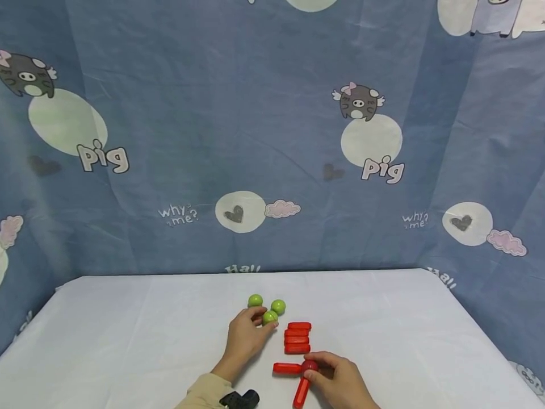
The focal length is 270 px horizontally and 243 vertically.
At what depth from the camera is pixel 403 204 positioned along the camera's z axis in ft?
2.231

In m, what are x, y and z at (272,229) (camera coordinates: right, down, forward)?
(0.002, 0.073, 0.737)

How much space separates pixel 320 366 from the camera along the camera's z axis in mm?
511

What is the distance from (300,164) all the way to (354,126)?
0.154 meters

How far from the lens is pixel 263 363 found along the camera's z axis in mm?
541

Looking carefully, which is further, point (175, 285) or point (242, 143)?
point (175, 285)

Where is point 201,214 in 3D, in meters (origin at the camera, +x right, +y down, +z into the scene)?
(-0.172, 0.027, 0.689)

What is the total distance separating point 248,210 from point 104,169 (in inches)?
12.46

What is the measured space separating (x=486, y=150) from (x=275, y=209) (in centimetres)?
52.4

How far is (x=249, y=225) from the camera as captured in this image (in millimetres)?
709

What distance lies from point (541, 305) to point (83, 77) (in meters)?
0.986

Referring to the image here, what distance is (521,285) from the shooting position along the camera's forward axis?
1.760 ft

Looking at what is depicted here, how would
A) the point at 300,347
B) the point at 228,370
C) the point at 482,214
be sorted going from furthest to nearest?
the point at 482,214 > the point at 300,347 > the point at 228,370

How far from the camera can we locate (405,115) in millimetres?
553

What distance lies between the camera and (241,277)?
77.8 cm

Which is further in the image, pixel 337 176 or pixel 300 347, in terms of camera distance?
pixel 337 176

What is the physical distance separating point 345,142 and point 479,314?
583 millimetres

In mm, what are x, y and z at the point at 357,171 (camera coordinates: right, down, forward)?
(207, -89, 651)

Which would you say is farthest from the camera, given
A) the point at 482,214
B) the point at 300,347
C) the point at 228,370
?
the point at 482,214

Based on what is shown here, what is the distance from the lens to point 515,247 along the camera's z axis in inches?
21.76

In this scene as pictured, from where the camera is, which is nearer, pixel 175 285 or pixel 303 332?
pixel 303 332

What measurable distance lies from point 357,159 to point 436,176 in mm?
226

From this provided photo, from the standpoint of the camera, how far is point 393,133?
57.2 cm
